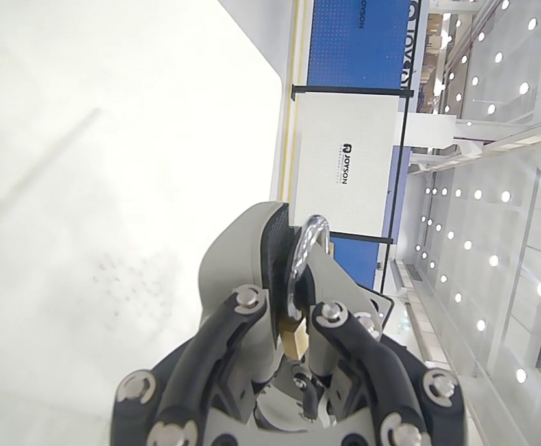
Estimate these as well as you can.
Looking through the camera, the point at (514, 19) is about 5.60 meters away.
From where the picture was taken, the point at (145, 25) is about 0.29 meters away.
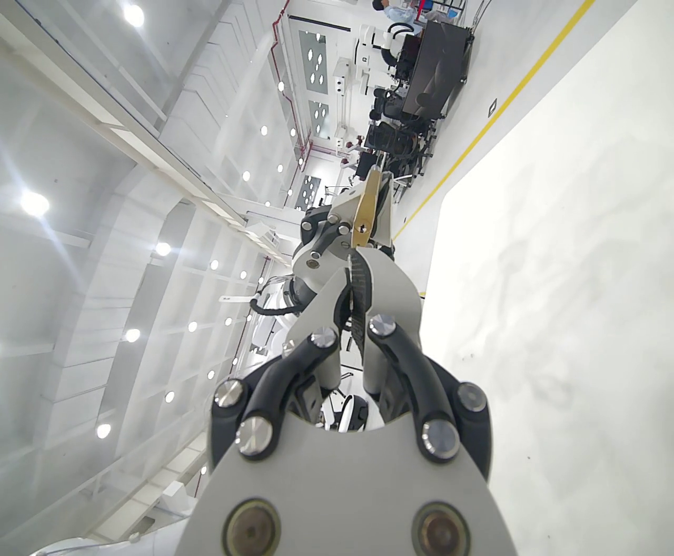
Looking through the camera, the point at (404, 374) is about 0.07 meters away.
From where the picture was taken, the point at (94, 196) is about 2.74 meters away.
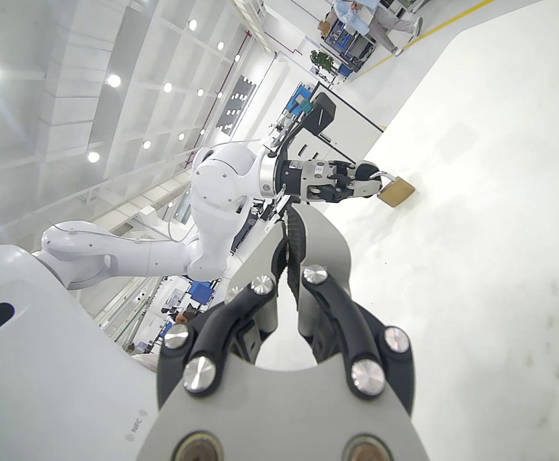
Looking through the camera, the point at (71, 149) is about 3.28 meters away.
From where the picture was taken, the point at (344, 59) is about 4.90 meters away.
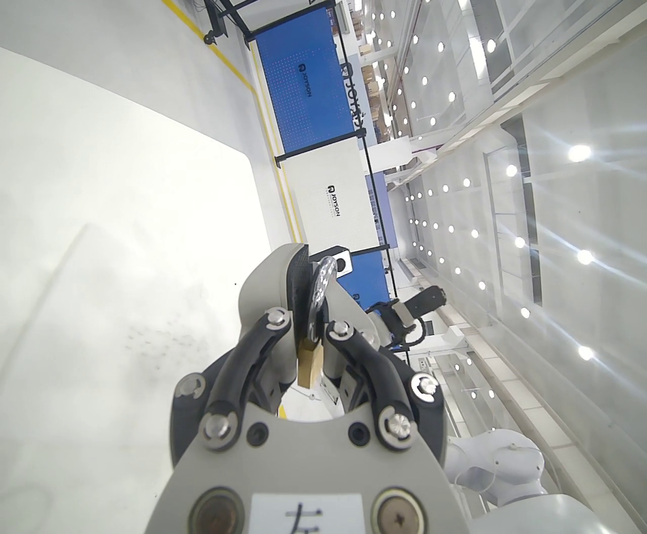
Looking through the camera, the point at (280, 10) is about 2.39 meters away.
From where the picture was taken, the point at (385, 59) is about 6.97 meters away.
